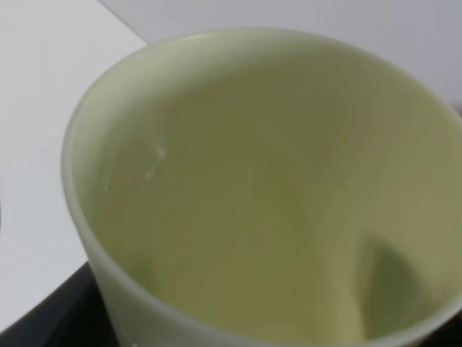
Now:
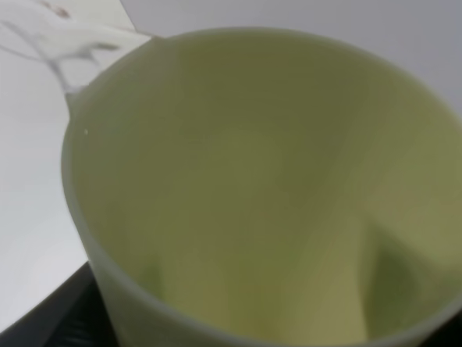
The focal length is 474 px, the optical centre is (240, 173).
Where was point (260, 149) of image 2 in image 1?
[304, 196]
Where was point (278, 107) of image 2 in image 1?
[304, 155]
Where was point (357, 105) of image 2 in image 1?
[373, 130]
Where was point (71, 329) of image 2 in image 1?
on the gripper
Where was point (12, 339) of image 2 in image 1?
on the gripper
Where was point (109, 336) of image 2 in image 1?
on the gripper
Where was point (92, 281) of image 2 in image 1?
on the gripper
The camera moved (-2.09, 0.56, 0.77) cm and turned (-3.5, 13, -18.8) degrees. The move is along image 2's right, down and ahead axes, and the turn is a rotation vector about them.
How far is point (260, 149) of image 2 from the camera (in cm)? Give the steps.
Match in image 1: (304, 196)
Lens distortion: small
Corrected for the turn = (304, 196) rotated by (3.5, -13, 18.8) degrees = (192, 169)
Parallax in x = 192 - 260 = -68 px
Pixels from centre = 192 - 240 = -48 px
Depth = (focal length * move right - pixels from centre * move ahead) / parallax = (474 * (-2.09) - (-48) * 0.77) / (-68) = (-990.66 - (-36.96)) / (-68) = -953.7 / (-68) = 14.0 cm
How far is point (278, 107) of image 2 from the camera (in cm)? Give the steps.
Match in image 1: (304, 155)
Lens distortion: small
Corrected for the turn = (304, 155) rotated by (3.5, -13, 18.8) degrees = (205, 131)
Parallax in x = 205 - 278 = -73 px
Pixels from centre = 205 - 240 = -35 px
Depth = (focal length * move right - pixels from centre * move ahead) / parallax = (474 * (-2.09) - (-35) * 0.77) / (-73) = (-990.66 - (-26.95)) / (-73) = -963.71 / (-73) = 13.2 cm
